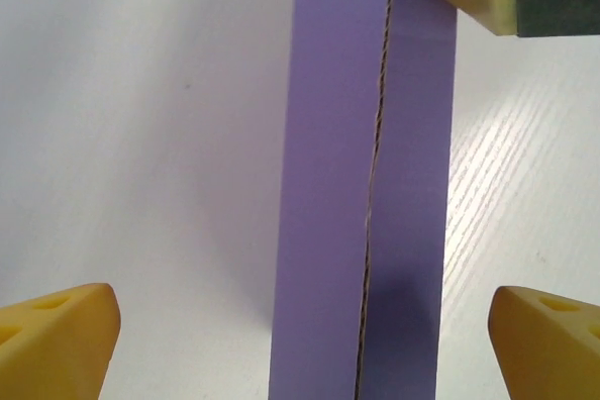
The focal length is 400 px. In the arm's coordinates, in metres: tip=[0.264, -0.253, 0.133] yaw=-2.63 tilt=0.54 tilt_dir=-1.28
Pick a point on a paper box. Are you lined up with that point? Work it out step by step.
Paper box: pixel (380, 258)
Where the gripper would land: (281, 238)
Error right in the picture ≈ 0.019 m
Error up in the picture ≈ 0.009 m (measured in the arm's xy plane; from this camera angle, the point appears below the landing spot)
Picture right, in the arm's axes = (cos(yaw), sin(yaw)) = (cos(-2.63), sin(-2.63)) = (-0.872, -0.490)
Picture up, in the arm's axes = (-sin(yaw), cos(yaw)) = (0.490, -0.872)
Move = error right * picture right + error up * picture up = 0.019 * (-0.872, -0.490) + 0.009 * (0.490, -0.872) = (-0.012, -0.017) m
Goal = tip + move = (0.264, -0.253) + (-0.012, -0.017) = (0.252, -0.270) m
Distance to move = sqrt((-0.012)^2 + (-0.017)^2) = 0.021 m
Lined up (within 0.02 m)? 0.021 >= 0.02, so no
